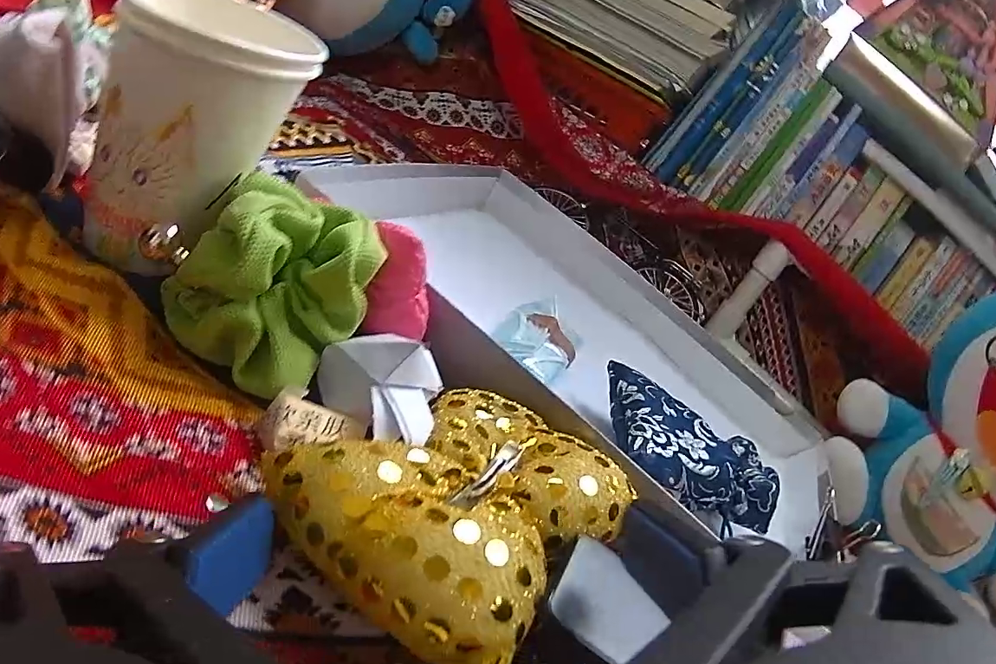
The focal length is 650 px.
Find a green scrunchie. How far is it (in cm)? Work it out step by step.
Pixel: (273, 289)
Edges: (215, 364), (336, 206)
Apparent size = √((336 − 215)² + (364 − 206)²) = 199 px
True size ≈ 6.7 cm
Depth = focal length × true size / apparent size = 650 × 6.7 / 199 = 21.9 cm
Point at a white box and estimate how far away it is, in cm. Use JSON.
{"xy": [481, 185], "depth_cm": 44.0}
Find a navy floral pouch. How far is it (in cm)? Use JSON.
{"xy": [681, 446], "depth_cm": 25.8}
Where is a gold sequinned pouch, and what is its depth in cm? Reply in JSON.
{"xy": [447, 533], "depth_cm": 14.4}
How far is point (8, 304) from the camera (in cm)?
16.6
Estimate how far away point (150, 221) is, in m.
0.20
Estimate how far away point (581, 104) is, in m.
0.53
